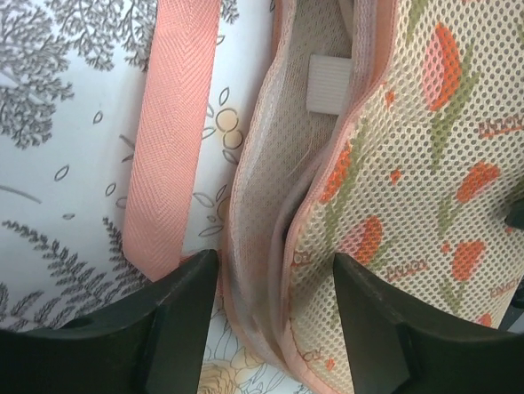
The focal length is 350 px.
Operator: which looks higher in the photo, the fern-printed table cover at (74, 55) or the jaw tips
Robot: The fern-printed table cover at (74, 55)
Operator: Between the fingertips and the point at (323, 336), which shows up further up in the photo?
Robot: The fingertips
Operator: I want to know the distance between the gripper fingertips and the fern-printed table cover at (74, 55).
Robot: Around 10.0cm
